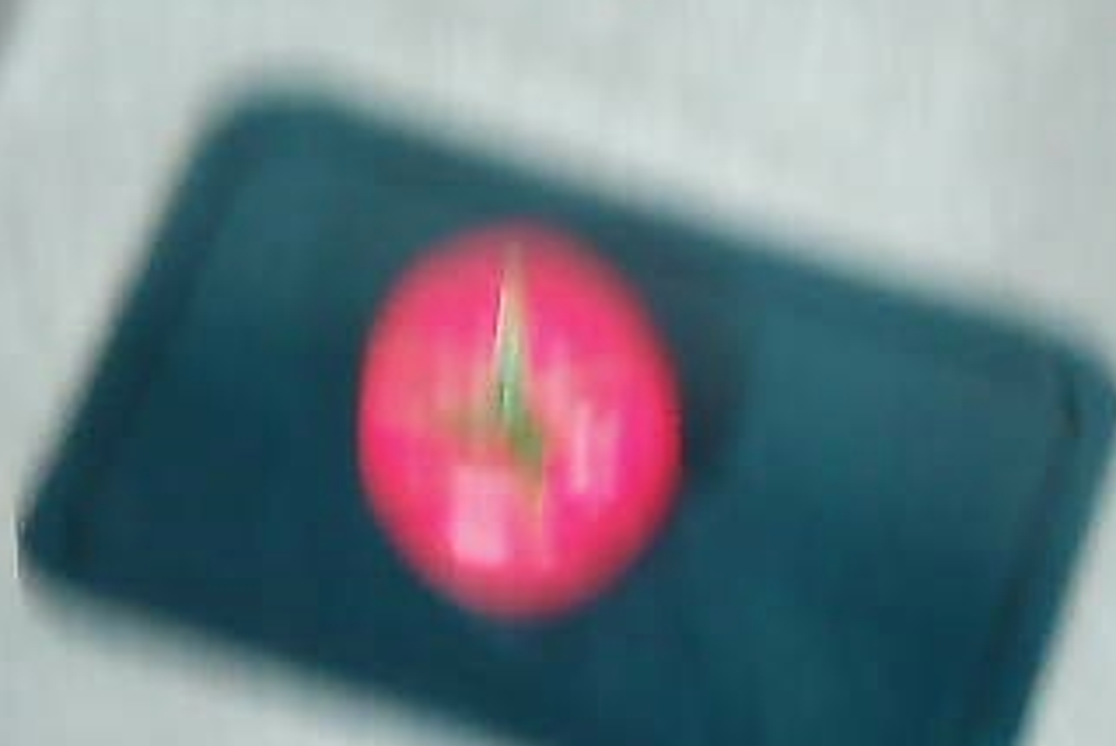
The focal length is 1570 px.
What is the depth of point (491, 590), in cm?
36.9
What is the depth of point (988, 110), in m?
0.446
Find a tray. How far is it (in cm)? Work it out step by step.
Location: (935, 670)
Opposite edges: (120, 307), (1051, 634)
Size in pixels = sqrt((1051 - 120)**2 + (634 - 307)**2) = 987 px
Physical size ~ 26.3 cm
Depth = focal length * physical size / size in pixels = 1570 * 26.3 / 987 = 41.8 cm
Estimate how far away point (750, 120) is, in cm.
44.4
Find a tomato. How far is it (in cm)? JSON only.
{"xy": [519, 418], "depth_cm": 35.3}
